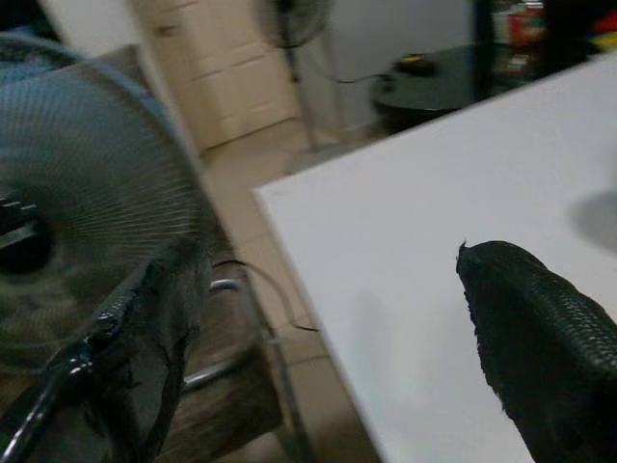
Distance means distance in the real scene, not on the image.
What distance separates the spot at (x=142, y=275) from the spot at (x=15, y=317)? Answer: 53 centimeters.
Are the camera and the spot at (x=403, y=303) separated by more than 11 centimeters? (Y/N) Answer: Y.
Guess how far the spot at (x=560, y=436) is from the lens. Answer: 6 centimeters.
